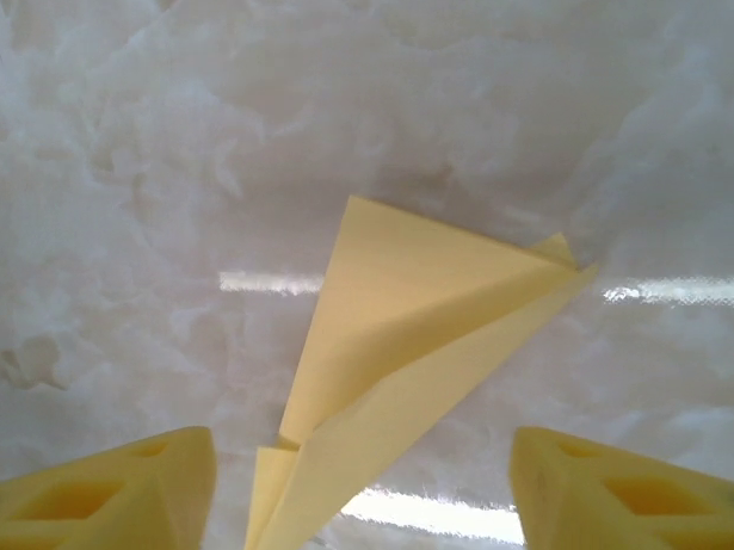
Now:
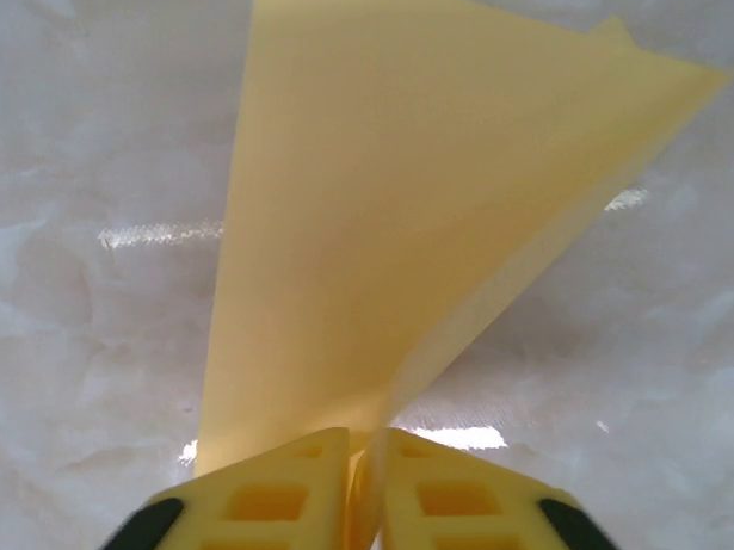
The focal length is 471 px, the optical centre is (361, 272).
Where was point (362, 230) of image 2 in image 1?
[389, 338]
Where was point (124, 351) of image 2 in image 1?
[241, 392]
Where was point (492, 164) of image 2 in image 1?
[472, 306]
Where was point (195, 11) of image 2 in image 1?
[306, 203]
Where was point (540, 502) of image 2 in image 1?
on the gripper
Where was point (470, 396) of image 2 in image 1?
[451, 456]
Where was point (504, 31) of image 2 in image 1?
[483, 228]
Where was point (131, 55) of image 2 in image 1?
[269, 224]
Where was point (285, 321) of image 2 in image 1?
[337, 388]
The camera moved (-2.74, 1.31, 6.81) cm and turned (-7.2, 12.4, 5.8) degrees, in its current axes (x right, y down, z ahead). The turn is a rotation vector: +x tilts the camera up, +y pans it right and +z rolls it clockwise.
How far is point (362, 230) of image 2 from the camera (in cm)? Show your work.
Match in image 1: (389, 338)
Lens distortion: small
Corrected for the turn = (389, 338) rotated by (7.2, -12.4, -5.8) degrees = (290, 281)
Disparity in x = 290 - 362 = -72 px
Pixels from centre = 290 - 361 = -71 px
Depth = (focal length · move right - pixels from centre · move ahead) / disparity = (471 · (-2.74) - (-71) · 6.81) / (-72) = (-1290.54 - (-483.51)) / (-72) = -807.03 / (-72) = 11.2 cm
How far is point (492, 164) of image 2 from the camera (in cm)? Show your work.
Match in image 1: (472, 306)
Lens distortion: small
Corrected for the turn = (472, 306) rotated by (7.2, -12.4, -5.8) degrees = (368, 240)
Disparity in x = 368 - 492 = -124 px
Pixels from centre = 368 - 361 = 7 px
Depth = (focal length · move right - pixels from centre · move ahead) / disparity = (471 · (-2.74) - 7 · 6.81) / (-124) = (-1290.54 - 47.67) / (-124) = -1338.21 / (-124) = 10.8 cm
